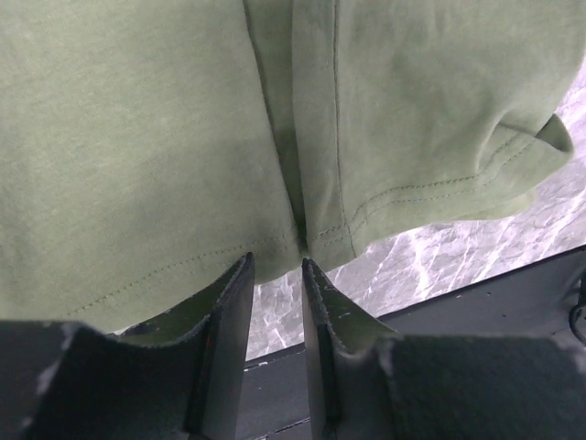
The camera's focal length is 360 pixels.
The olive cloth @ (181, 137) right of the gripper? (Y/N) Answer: N
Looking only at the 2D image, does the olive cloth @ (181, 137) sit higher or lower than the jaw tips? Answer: higher
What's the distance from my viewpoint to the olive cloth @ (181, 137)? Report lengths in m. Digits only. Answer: 0.124
